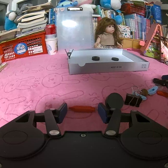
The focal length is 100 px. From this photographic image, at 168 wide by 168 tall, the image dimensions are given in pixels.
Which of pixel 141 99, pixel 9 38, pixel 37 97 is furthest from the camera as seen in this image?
pixel 9 38

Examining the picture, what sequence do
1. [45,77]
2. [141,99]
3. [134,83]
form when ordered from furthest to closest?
[45,77]
[134,83]
[141,99]

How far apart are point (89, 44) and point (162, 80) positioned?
44.6 cm

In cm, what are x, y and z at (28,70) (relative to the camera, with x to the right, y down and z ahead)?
(-21.4, -5.2, 32.9)

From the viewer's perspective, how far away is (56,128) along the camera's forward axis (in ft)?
0.214

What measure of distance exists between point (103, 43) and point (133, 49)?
0.277 metres

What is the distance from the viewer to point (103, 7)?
1.784ft

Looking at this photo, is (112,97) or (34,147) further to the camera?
(112,97)

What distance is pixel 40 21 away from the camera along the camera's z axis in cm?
44.5

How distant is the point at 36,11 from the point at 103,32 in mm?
445

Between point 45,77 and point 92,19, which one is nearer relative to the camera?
point 45,77

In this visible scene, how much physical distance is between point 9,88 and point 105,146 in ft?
0.944

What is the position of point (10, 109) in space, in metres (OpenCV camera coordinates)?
(-0.159, 0.055, 0.158)

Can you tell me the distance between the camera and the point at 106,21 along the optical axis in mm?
472

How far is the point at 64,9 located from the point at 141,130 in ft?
2.165

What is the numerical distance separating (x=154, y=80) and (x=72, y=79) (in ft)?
0.834

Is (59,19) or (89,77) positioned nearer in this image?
(89,77)

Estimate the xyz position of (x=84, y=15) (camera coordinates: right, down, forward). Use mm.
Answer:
(3, -428, 494)

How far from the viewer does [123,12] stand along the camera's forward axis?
61.6 cm

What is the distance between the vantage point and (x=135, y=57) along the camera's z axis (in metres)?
0.383

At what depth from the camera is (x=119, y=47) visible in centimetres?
53.7

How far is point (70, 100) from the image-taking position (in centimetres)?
19.3

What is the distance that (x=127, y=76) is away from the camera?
277 mm
